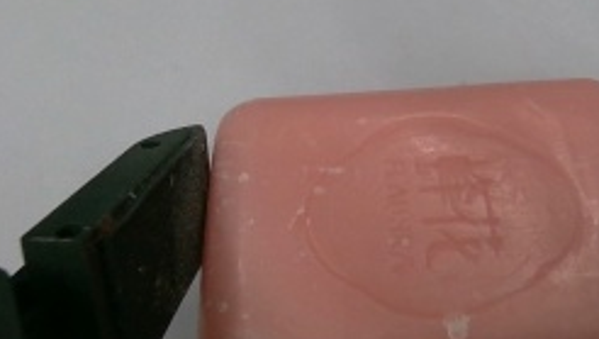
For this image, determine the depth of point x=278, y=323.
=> ~7 centimeters
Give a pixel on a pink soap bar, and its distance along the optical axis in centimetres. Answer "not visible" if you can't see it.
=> x=441, y=240, 7 centimeters
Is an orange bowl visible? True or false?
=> false
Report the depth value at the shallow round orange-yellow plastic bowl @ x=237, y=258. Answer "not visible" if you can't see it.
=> not visible
